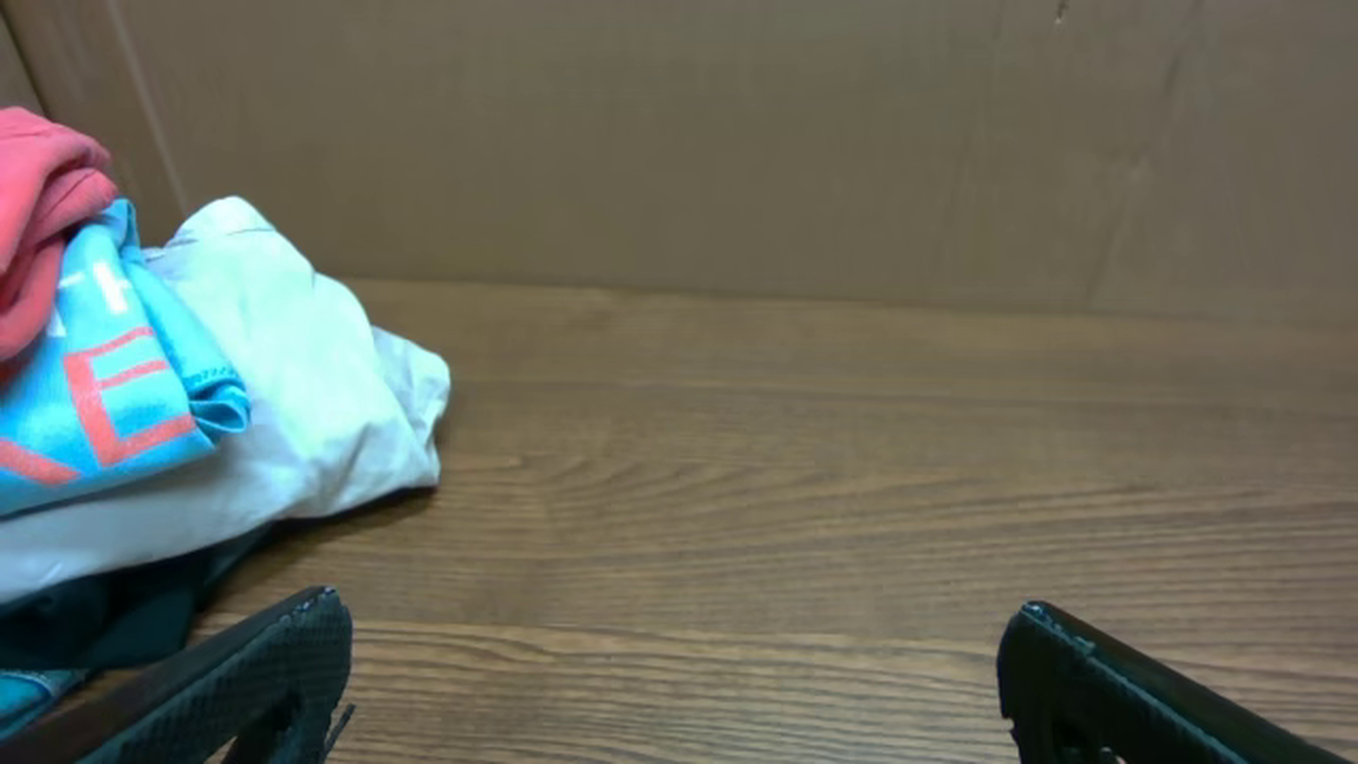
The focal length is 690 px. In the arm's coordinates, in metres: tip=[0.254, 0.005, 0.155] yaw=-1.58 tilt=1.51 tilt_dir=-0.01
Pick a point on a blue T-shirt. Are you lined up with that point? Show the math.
Blue T-shirt: pixel (107, 383)
Spot straight below the gripper: below the image
Error right in the image ~ -0.197 m
Error up in the image ~ 0.139 m
Image right, in the arm's axes = (cos(yaw), sin(yaw)) = (cos(-1.58), sin(-1.58)) = (-0.009, -1.000)
Image up, in the arm's axes = (-sin(yaw), cos(yaw)) = (1.000, -0.009)
Move = error right * image right + error up * image up = -0.197 * (-0.009, -1.000) + 0.139 * (1.000, -0.009) = (0.141, 0.196) m
Goal = tip + move = (0.254, 0.005) + (0.141, 0.196) = (0.395, 0.201) m
Length of the move = sqrt(0.141**2 + 0.196**2) = 0.241 m
Lined up (within 0.02 m)? 0.241 >= 0.02, so no
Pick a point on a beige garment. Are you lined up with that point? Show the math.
Beige garment: pixel (319, 404)
Spot straight below the gripper: below the image
Error right in the image ~ -0.161 m
Error up in the image ~ 0.203 m
Image right, in the arm's axes = (cos(yaw), sin(yaw)) = (cos(-1.58), sin(-1.58)) = (-0.009, -1.000)
Image up, in the arm's axes = (-sin(yaw), cos(yaw)) = (1.000, -0.009)
Move = error right * image right + error up * image up = -0.161 * (-0.009, -1.000) + 0.203 * (1.000, -0.009) = (0.204, 0.159) m
Goal = tip + move = (0.254, 0.005) + (0.204, 0.159) = (0.458, 0.164) m
Length of the move = sqrt(0.204**2 + 0.159**2) = 0.259 m
Lined up (within 0.02 m)? 0.259 >= 0.02, so no
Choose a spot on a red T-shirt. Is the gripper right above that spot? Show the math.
Red T-shirt: pixel (43, 202)
Spot straight below the gripper: below the image
Error right in the image ~ -0.258 m
Error up in the image ~ 0.209 m
Image right, in the arm's axes = (cos(yaw), sin(yaw)) = (cos(-1.58), sin(-1.58)) = (-0.009, -1.000)
Image up, in the arm's axes = (-sin(yaw), cos(yaw)) = (1.000, -0.009)
Move = error right * image right + error up * image up = -0.258 * (-0.009, -1.000) + 0.209 * (1.000, -0.009) = (0.211, 0.256) m
Goal = tip + move = (0.254, 0.005) + (0.211, 0.256) = (0.465, 0.261) m
Length of the move = sqrt(0.211**2 + 0.256**2) = 0.332 m
Lined up (within 0.02 m)? 0.332 >= 0.02, so no
